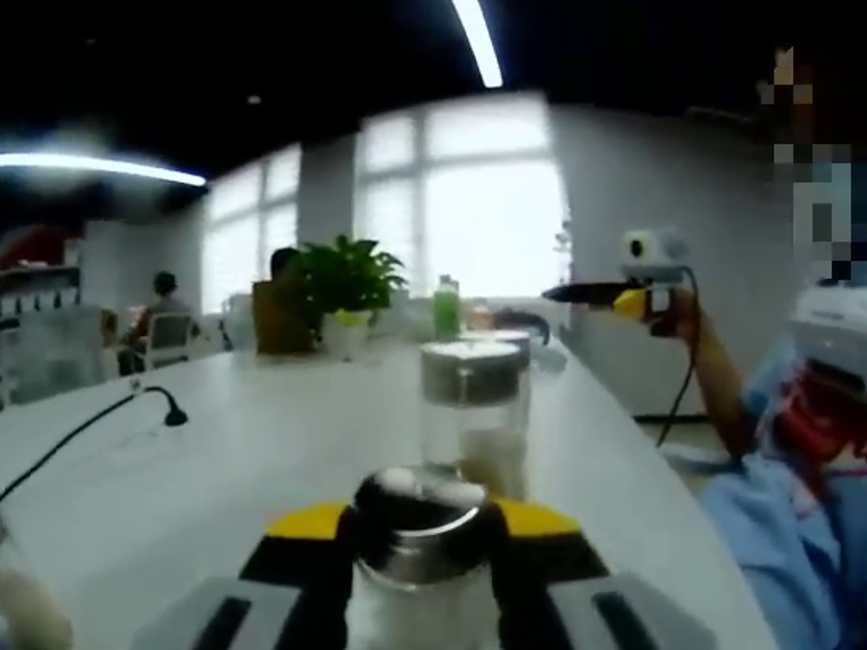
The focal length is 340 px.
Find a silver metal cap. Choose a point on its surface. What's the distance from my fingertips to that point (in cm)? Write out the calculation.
Where the fingertips would meet: at (418, 486), depth ~ 12.4 cm
Silver metal cap: at (467, 373), depth ~ 16.2 cm
Forward = object depth - fingertip depth = 16.2 - 12.4 = 3.8 cm
Right of the fingertips ~ 2.3 cm
Down from the fingertips ~ -4.3 cm
Total distance = sqrt(forward**2 + right**2 + down**2) = sqrt(3.8**2 + 2.3**2 + (-4.3)**2) = 6.2 cm
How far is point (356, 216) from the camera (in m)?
2.687
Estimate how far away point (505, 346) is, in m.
0.184
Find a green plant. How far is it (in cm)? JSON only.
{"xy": [353, 277], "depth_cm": 93.2}
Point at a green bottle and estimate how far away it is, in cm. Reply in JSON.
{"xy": [444, 298], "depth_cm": 79.5}
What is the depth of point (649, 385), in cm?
215.1
